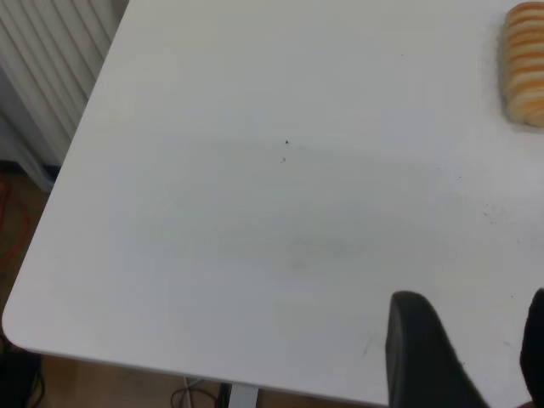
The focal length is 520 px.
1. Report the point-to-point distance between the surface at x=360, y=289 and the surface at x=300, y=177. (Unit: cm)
12.2
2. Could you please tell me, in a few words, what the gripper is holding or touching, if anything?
Nothing that can be seen.
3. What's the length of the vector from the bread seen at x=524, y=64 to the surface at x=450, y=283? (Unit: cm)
22.8
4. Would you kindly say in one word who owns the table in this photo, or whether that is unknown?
Unknown
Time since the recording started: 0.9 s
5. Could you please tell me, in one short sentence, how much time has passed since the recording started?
0.9 seconds have passed since the recording started.
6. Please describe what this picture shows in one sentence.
A mostly empty white tabletop is seen from above, with a ridged, golden-brown item that looks like bread at the upper right edge and dark gripper fingers at the lower right.
